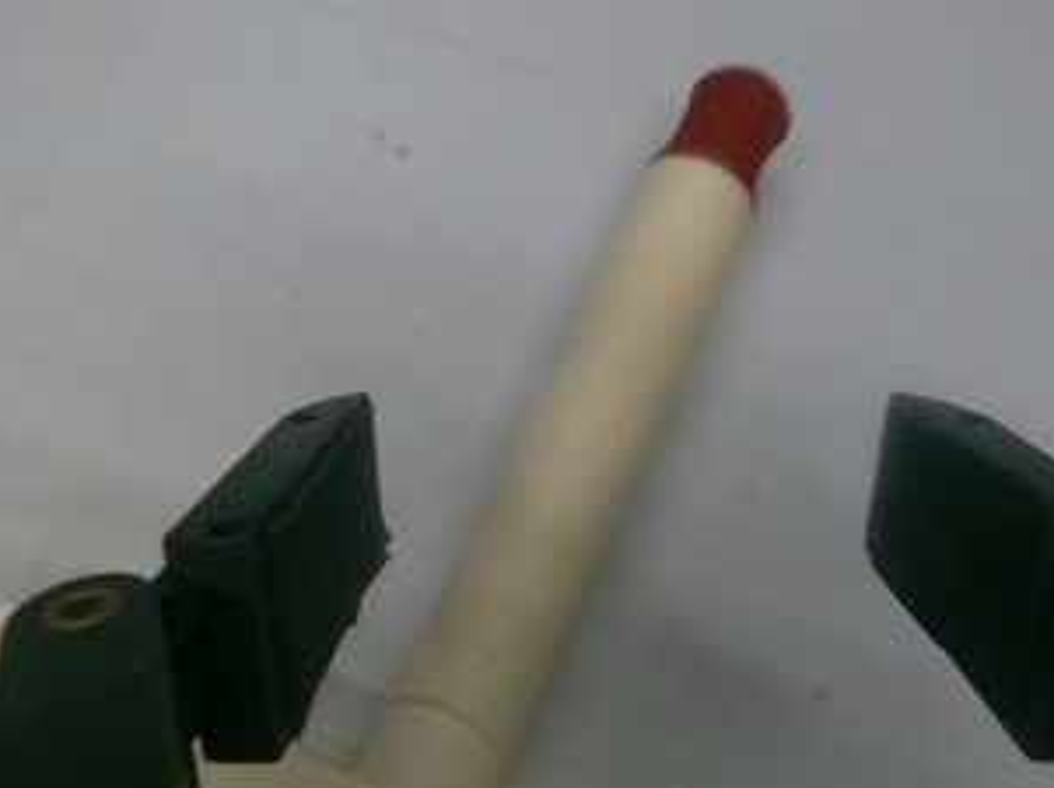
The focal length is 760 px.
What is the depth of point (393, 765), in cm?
10.1
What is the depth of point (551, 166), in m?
0.165
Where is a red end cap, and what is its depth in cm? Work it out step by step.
Position in the image: (726, 110)
Endpoints: (689, 106), (774, 147)
Size in pixels = sqrt((774 - 689)^2 + (147 - 106)^2) = 94 px
Real size ≈ 2.0 cm
Depth = focal length * real size / size in pixels = 760 * 2.0 / 94 = 16.2 cm
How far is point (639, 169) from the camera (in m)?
0.167
